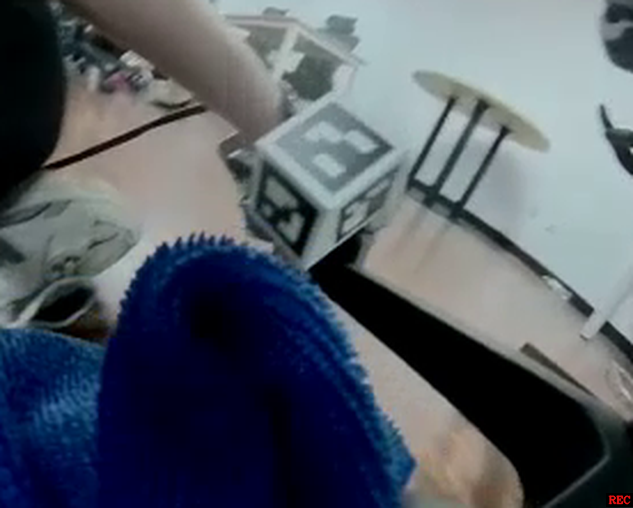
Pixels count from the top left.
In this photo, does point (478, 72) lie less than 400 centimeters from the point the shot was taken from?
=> Yes.
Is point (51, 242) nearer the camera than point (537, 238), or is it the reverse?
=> Point (51, 242).
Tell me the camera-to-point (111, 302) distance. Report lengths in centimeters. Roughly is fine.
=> 28 centimeters.
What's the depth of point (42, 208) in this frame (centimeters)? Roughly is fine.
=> 19 centimeters.
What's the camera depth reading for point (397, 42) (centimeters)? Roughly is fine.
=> 284 centimeters.
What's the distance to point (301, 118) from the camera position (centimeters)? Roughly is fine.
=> 21 centimeters.
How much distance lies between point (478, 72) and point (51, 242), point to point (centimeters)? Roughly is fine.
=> 307 centimeters.
